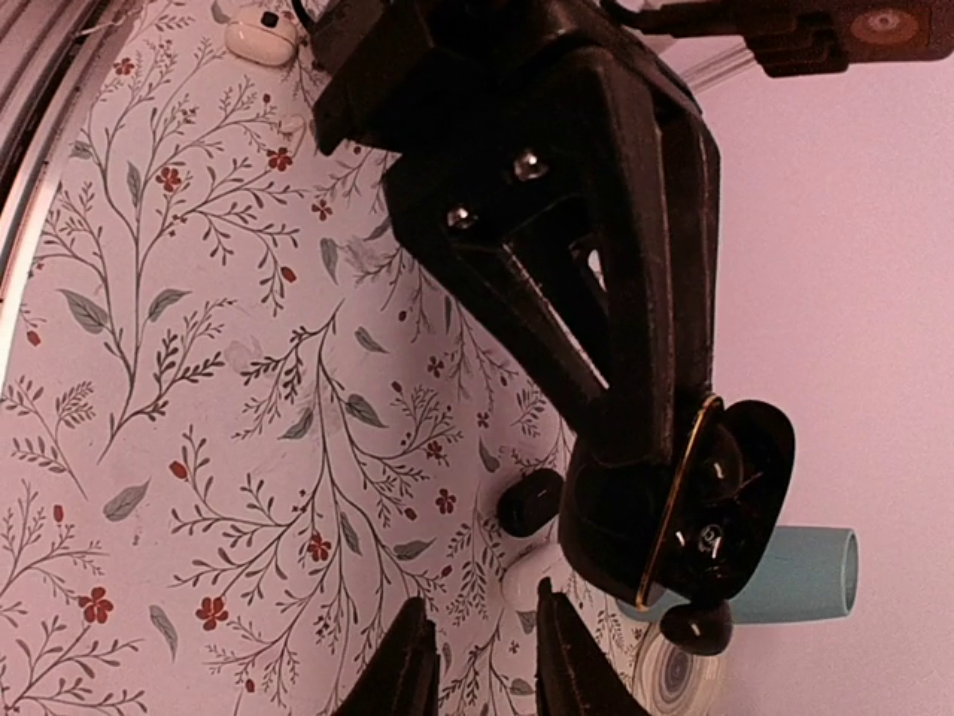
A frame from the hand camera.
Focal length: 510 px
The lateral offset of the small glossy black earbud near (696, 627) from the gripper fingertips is 46 millimetres right.
